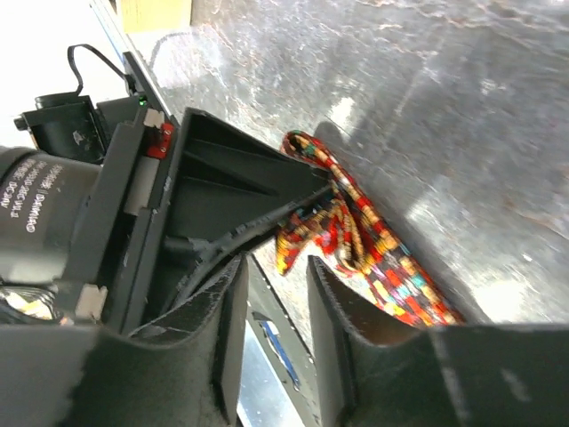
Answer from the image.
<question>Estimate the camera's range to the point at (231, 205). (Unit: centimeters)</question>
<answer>Its depth is about 15.5 cm.</answer>
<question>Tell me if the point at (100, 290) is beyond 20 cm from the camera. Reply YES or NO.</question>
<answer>NO.</answer>
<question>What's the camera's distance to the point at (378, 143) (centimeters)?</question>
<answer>The depth is 15.6 cm.</answer>
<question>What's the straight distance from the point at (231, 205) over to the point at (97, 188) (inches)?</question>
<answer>approx 2.1 in</answer>
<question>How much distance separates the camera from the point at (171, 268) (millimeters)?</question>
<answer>Roughly 132 mm from the viewpoint.</answer>
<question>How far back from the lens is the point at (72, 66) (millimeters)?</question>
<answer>Roughly 404 mm.</answer>
